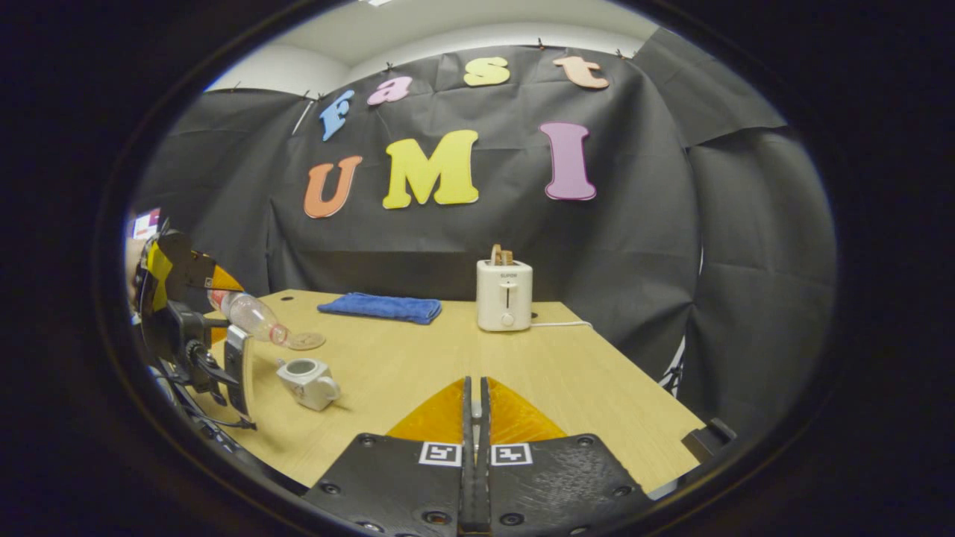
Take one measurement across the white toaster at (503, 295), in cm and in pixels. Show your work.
Real span ≈ 12.0 cm
Edges: (476, 295), (531, 296)
Apparent span = √((531 - 476)² + (296 - 295)²) = 55 px
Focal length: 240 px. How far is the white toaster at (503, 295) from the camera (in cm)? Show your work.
Depth = focal length × real span / apparent span = 240 × 12.0 / 55 = 52.4 cm
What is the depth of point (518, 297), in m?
0.496
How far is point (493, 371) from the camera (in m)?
0.338
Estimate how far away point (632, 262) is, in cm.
60.3
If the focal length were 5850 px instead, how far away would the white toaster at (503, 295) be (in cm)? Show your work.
Depth = focal length × real span / apparent span = 5850 × 12.0 / 55 = 1276.4 cm
